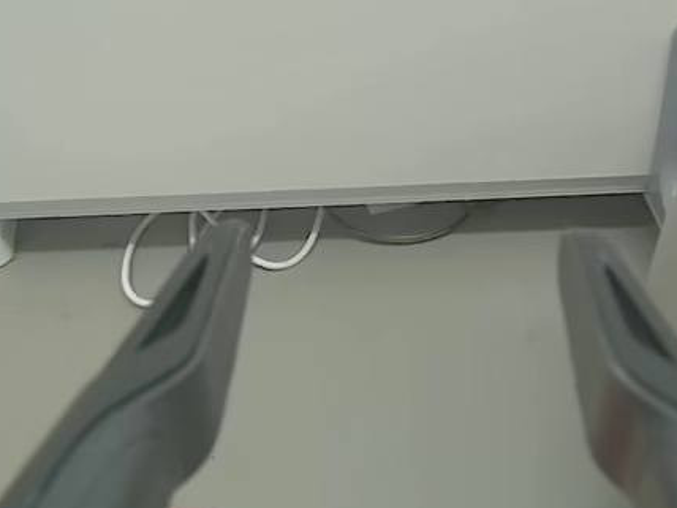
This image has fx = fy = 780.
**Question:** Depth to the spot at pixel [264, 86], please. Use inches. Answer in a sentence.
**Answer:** The depth of the spot at pixel [264, 86] is 26.1 inches.

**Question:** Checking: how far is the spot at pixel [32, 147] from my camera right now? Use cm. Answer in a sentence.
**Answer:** The camera is separated from the spot at pixel [32, 147] by 72.3 centimeters.

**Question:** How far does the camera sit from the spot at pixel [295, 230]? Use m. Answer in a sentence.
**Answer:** The distance from the camera to the spot at pixel [295, 230] is 0.815 meters.

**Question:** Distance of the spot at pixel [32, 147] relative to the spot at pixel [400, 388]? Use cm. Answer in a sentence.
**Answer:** The 3D distance between the spot at pixel [400, 388] and the spot at pixel [32, 147] comes to 39.6 centimeters.

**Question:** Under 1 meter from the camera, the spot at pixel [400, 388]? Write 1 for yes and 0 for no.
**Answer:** 1

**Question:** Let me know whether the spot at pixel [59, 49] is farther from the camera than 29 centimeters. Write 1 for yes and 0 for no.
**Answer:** 1

